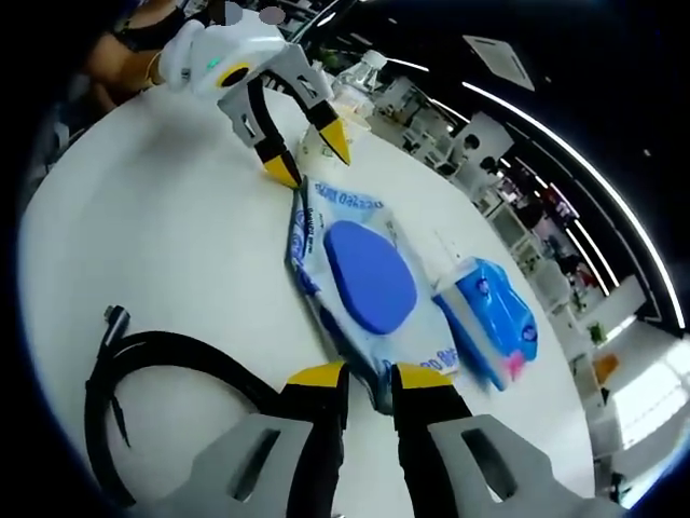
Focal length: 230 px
* **pixel (219, 209) distance from lens:** 156 millimeters
* **depth to pixel (533, 247):** 2423 millimeters
* **estimated depth of pixel (228, 408):** 84 millimeters
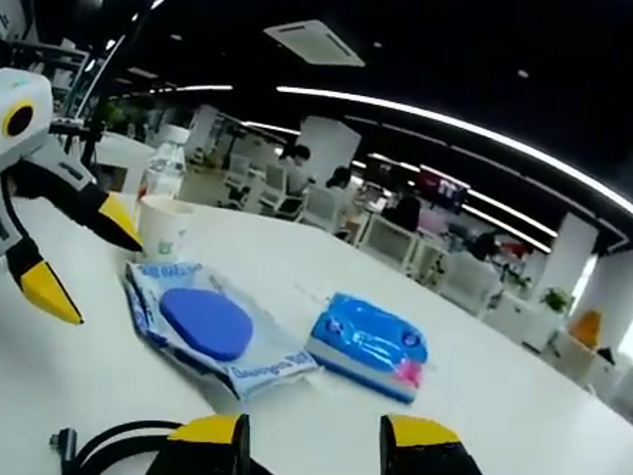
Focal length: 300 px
* **pixel (543, 131) distance from lens:** 2972 millimeters
* **depth to pixel (421, 329):** 551 millimeters
* **estimated depth of pixel (233, 345):** 250 millimeters
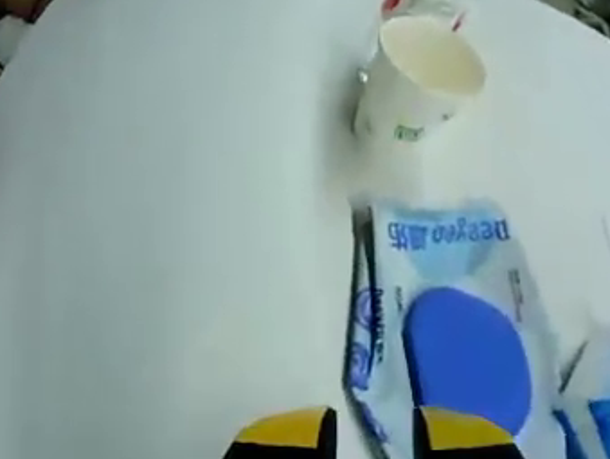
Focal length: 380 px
* **pixel (177, 155) distance from lens:** 242 millimeters
* **depth to pixel (274, 314):** 211 millimeters
* **estimated depth of pixel (493, 326):** 209 millimeters
